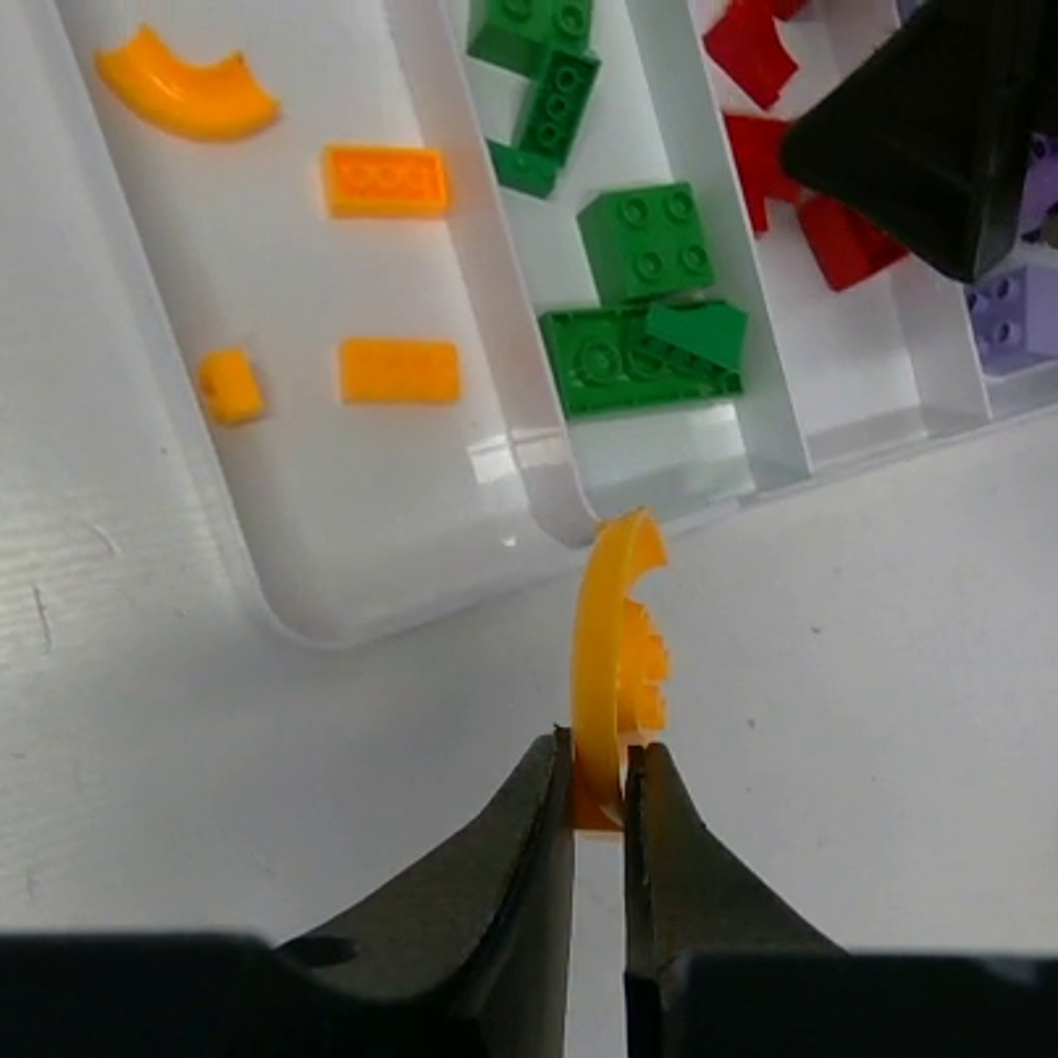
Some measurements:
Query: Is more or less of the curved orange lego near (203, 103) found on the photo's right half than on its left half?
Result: less
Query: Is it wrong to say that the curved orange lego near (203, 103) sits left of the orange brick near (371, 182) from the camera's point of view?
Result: no
